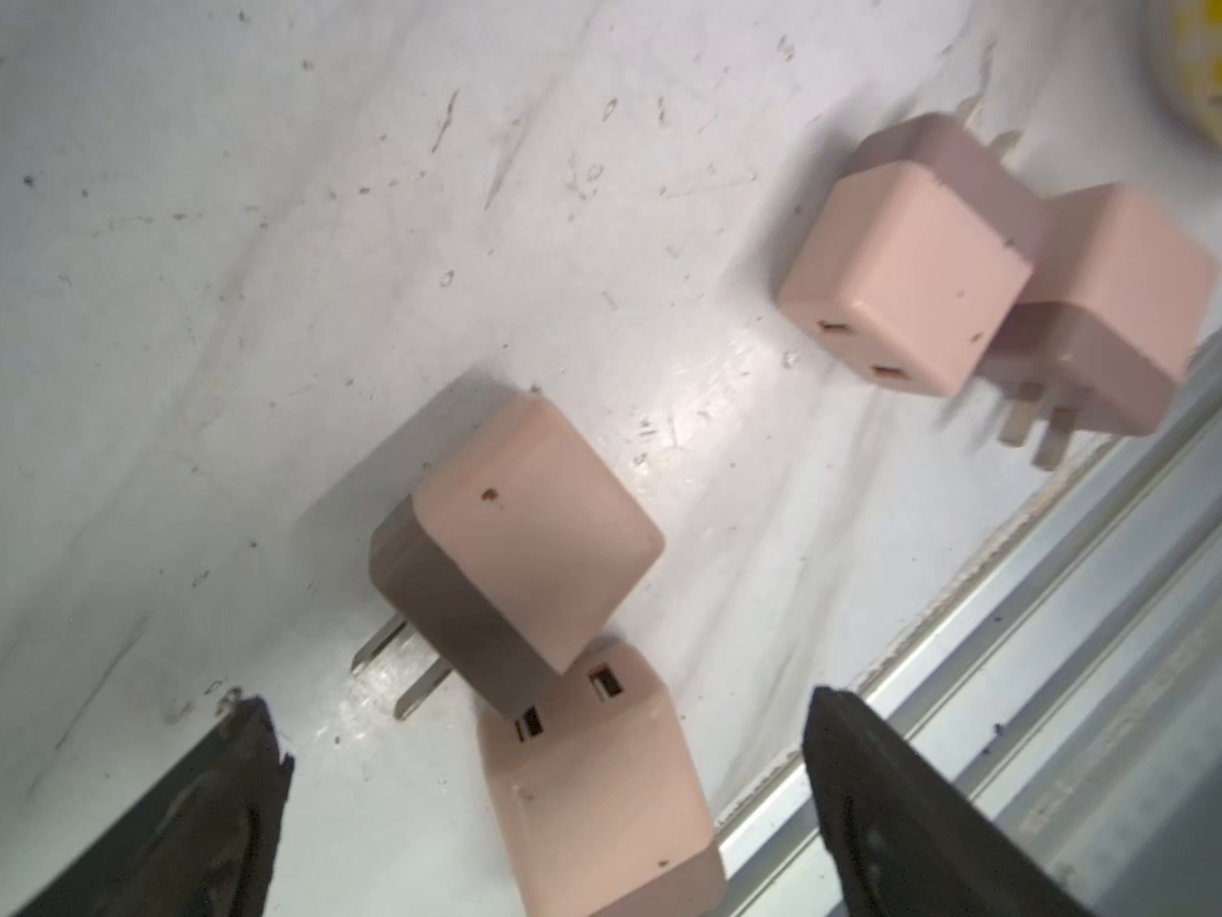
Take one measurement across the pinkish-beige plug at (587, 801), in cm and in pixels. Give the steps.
True size ~ 4.0 cm
Edges: (501, 828), (693, 768)
Size in the image = sqrt((693 - 501)**2 + (828 - 768)**2) = 201 px
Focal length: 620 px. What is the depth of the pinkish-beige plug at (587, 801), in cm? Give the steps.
Distance = focal length * true size / size in the image = 620 * 4.0 / 201 = 12.3 cm
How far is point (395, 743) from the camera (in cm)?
13.5
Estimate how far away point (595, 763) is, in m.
0.120
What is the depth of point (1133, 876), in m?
0.195
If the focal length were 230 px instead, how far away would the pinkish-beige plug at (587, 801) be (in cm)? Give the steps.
Distance = focal length * true size / size in the image = 230 * 4.0 / 201 = 4.6 cm
